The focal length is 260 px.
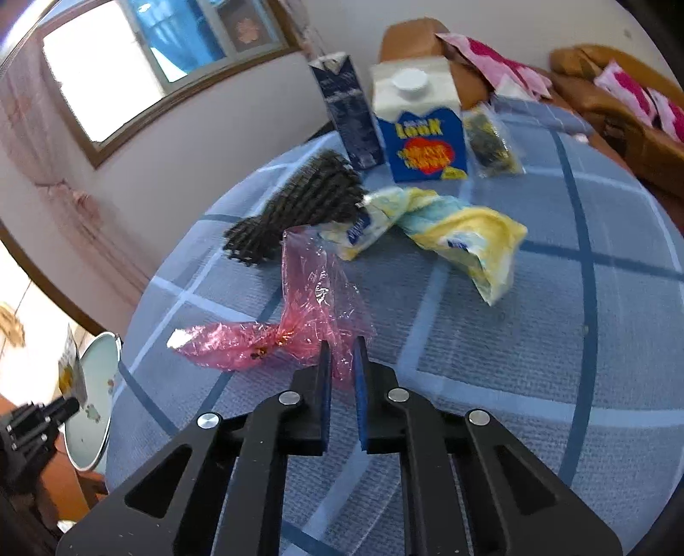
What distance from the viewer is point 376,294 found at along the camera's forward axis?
167mm

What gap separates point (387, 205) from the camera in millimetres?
155

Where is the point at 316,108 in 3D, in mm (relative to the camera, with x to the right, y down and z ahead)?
(-193, -1515, 1973)

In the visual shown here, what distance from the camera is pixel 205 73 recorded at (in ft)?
3.589

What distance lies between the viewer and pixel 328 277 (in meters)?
0.146

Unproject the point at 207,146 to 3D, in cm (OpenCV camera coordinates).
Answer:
(-75.0, -77.2, 124.1)

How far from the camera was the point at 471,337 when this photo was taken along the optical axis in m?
0.128

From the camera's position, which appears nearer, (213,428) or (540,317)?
(213,428)

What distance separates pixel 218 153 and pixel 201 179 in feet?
0.671

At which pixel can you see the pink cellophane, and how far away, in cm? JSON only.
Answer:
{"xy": [308, 300], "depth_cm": 14.4}

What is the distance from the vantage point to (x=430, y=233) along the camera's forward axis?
13.8 cm

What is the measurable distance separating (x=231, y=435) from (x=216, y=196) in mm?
1580

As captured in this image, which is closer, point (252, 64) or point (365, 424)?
point (365, 424)

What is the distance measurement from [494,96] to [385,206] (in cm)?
105.5

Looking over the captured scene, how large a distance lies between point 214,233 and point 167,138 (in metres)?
1.243

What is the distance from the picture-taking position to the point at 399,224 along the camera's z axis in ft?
0.533

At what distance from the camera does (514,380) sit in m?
0.104

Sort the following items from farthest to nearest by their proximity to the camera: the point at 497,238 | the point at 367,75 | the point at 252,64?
1. the point at 367,75
2. the point at 252,64
3. the point at 497,238
